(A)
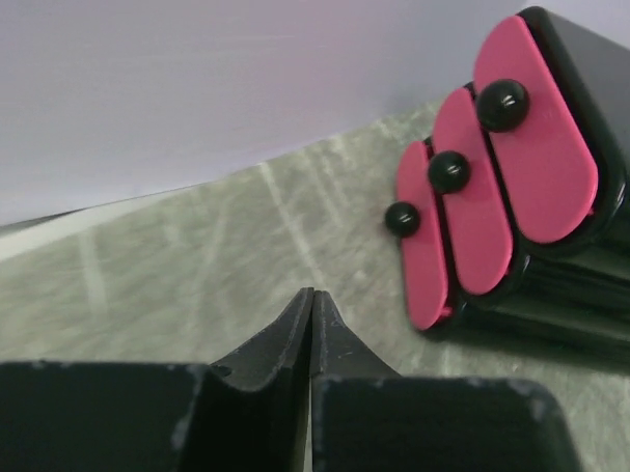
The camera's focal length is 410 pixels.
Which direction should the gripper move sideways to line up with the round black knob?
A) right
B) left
A)
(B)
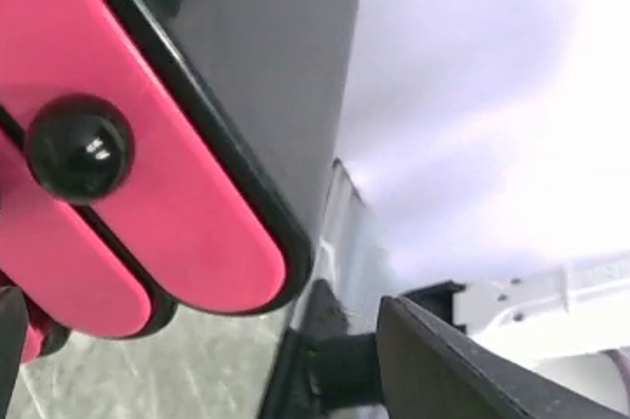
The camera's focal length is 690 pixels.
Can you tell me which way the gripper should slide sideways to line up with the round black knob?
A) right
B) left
B)
